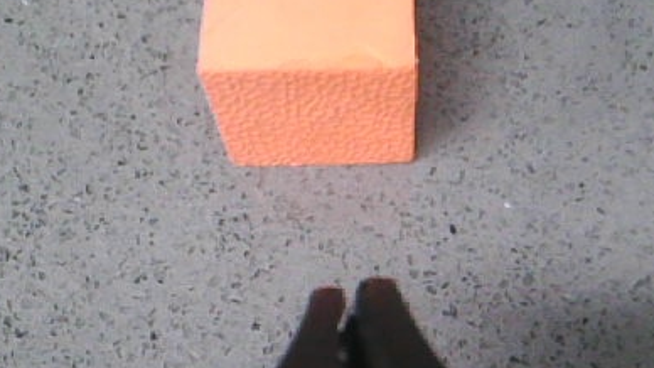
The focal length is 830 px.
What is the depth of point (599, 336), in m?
0.246
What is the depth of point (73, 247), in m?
0.265
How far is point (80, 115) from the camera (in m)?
0.288
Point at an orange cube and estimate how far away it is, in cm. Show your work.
Position in the image: (309, 76)
Endpoints: (200, 32), (413, 29)
Span in the image = sqrt((413 - 200)^2 + (32 - 29)^2) = 213 px
Physical span ≈ 5.9 cm
Distance from the camera = focal length * physical span / span in the image = 830 * 5.9 / 213 = 23.0 cm
